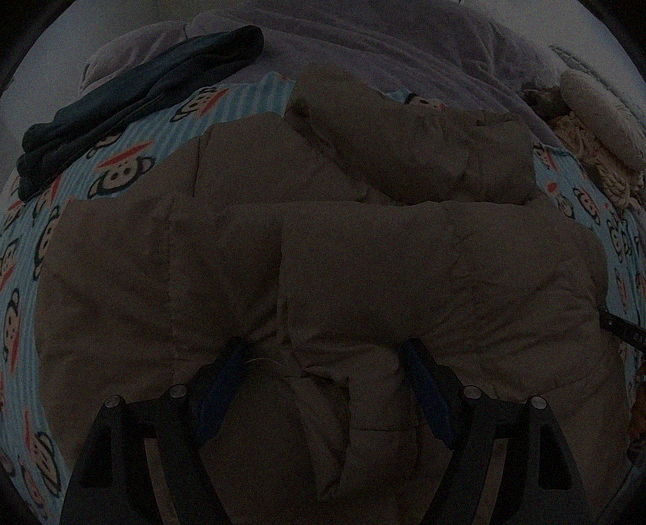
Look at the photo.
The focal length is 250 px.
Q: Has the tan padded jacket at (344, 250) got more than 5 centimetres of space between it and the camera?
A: yes
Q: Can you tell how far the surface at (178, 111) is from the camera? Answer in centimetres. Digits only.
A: 21.0
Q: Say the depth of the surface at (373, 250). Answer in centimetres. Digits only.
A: 9.6
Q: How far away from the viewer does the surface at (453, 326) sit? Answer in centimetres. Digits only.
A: 10.2
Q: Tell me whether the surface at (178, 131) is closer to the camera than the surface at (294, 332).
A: no
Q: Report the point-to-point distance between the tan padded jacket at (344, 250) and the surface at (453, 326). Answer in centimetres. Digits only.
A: 6.1
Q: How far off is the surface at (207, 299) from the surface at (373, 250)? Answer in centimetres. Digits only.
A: 7.1
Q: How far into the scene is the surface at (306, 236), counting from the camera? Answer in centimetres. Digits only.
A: 9.7
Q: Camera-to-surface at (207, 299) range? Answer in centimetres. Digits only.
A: 9.7
